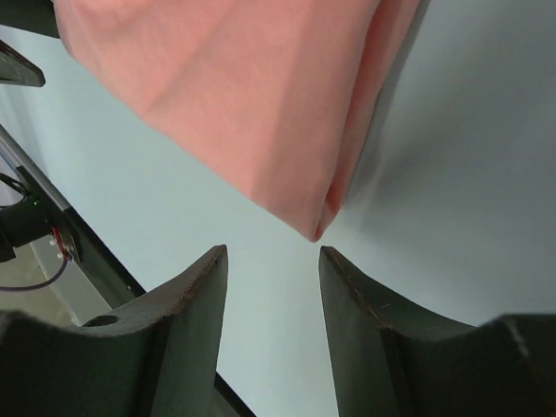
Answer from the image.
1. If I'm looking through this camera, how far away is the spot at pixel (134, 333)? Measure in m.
0.062 m from the camera.
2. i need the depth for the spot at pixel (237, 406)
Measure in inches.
The camera is 14.8 in from the spot at pixel (237, 406).
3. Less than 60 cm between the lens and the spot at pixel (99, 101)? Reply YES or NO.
YES
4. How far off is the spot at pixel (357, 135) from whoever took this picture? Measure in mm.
The spot at pixel (357, 135) sits about 138 mm away.
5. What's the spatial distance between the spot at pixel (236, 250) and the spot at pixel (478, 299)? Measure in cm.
About 15.7 cm apart.
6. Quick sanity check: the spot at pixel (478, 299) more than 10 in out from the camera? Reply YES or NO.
NO
